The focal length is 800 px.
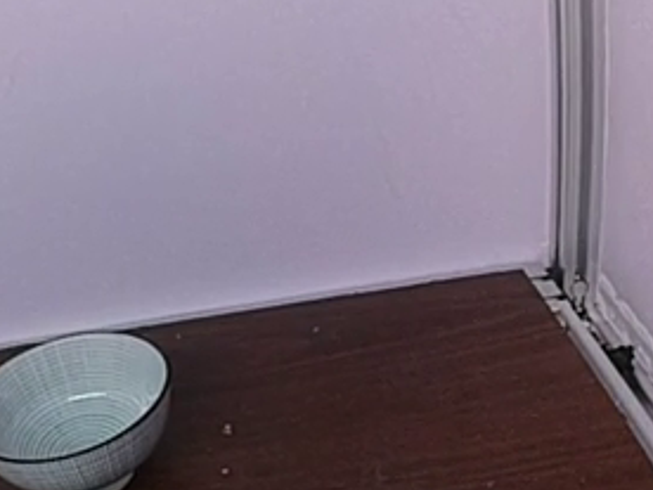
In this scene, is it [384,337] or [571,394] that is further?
[384,337]

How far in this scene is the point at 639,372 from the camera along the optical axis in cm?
50.3

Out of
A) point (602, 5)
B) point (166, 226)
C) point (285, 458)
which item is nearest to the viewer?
point (285, 458)

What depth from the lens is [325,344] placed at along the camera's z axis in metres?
0.515

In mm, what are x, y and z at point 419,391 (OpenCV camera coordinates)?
(55, 85, 460)

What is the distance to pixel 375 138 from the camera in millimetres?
549

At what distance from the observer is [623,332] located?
20.97 inches

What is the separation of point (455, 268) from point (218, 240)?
177mm

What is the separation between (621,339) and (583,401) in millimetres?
115

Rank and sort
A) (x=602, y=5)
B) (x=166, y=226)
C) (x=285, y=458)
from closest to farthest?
(x=285, y=458)
(x=602, y=5)
(x=166, y=226)

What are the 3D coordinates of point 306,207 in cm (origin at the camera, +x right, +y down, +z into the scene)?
(-1.4, -2.6, 56.4)

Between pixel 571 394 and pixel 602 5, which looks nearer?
pixel 571 394

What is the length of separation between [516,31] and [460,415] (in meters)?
0.264

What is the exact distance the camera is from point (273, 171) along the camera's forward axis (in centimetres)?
54.9

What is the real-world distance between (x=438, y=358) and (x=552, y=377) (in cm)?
7.2

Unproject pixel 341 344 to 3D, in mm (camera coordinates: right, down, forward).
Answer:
(10, 64, 513)

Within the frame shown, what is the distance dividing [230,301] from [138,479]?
197mm

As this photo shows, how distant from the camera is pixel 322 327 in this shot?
53.5 cm

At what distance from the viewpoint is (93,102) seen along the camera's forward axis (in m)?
0.511

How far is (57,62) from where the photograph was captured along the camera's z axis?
49.7 centimetres

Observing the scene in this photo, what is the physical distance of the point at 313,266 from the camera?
0.583 m

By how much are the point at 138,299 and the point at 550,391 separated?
30.0 centimetres

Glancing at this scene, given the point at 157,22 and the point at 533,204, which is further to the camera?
the point at 533,204
